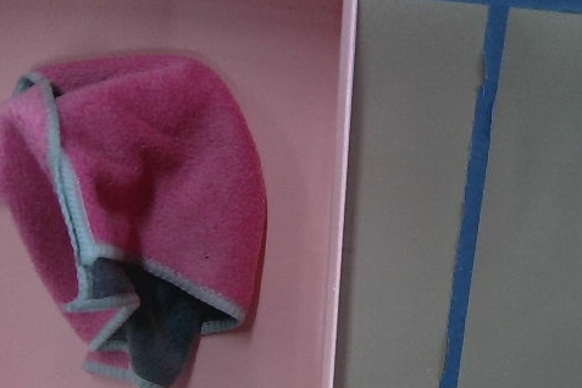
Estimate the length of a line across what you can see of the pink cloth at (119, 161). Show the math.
True span: about 15.9 cm
Edge pixels: (65, 64), (214, 331)
Span in pixels = sqrt((214 - 65)^2 + (331 - 64)^2) = 306 px
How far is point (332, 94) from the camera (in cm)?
29.7
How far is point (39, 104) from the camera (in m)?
0.238
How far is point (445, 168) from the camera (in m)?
0.302
